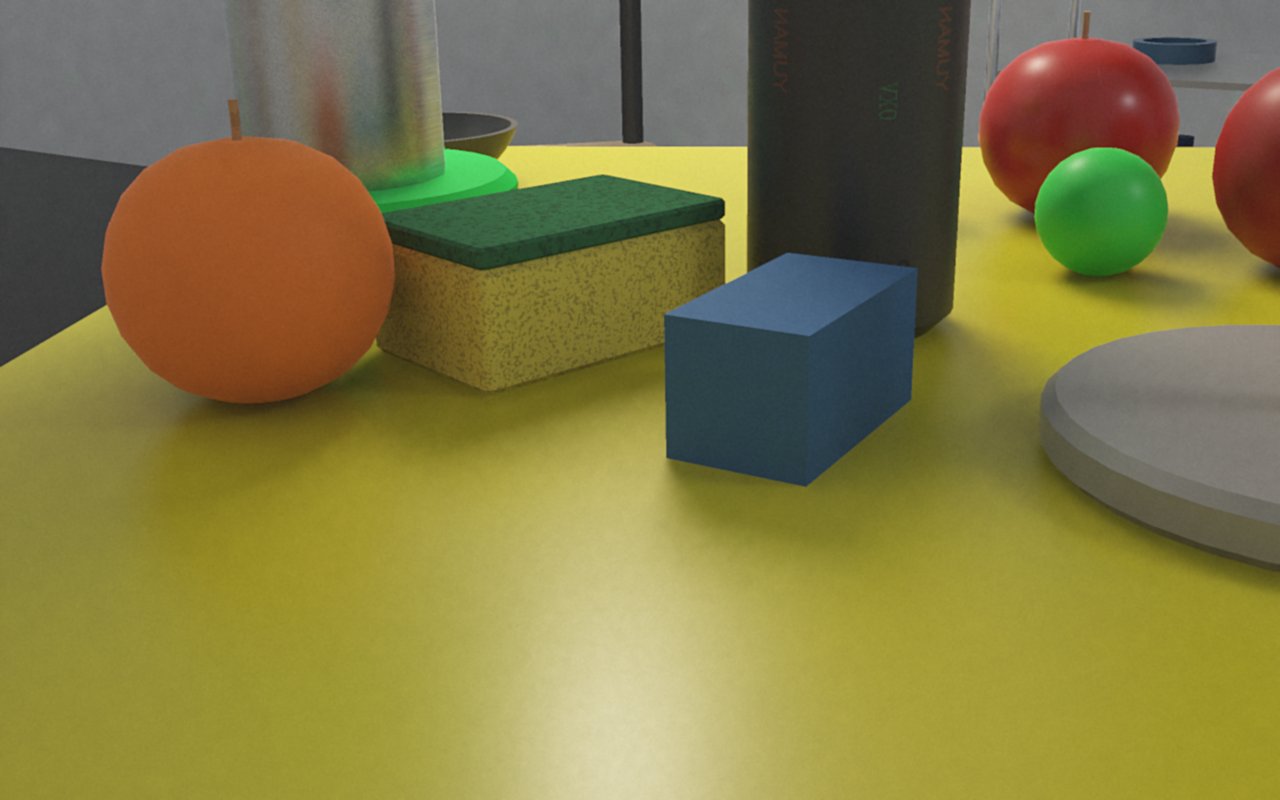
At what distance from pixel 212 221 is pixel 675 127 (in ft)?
9.843

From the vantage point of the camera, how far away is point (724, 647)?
25.0 centimetres

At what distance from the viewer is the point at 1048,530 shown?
0.293 m

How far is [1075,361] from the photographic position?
35.2cm

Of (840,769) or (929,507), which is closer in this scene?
(840,769)

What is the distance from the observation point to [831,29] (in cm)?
37.9

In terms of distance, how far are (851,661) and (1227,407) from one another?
0.129 m

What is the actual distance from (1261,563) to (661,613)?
0.382 feet

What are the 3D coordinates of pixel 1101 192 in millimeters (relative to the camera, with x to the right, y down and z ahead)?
(149, -67, 457)

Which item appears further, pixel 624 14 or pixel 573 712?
pixel 624 14

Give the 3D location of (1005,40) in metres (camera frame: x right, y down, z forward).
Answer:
(0.720, -0.708, 2.788)

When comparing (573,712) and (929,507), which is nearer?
(573,712)

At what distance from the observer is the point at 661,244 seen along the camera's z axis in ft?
1.323

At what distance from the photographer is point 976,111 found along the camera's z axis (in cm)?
286.3

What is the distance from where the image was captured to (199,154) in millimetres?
352

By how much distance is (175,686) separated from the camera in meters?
0.241

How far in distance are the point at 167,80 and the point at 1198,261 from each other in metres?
4.155

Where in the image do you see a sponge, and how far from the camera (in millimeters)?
[547,277], 379 millimeters
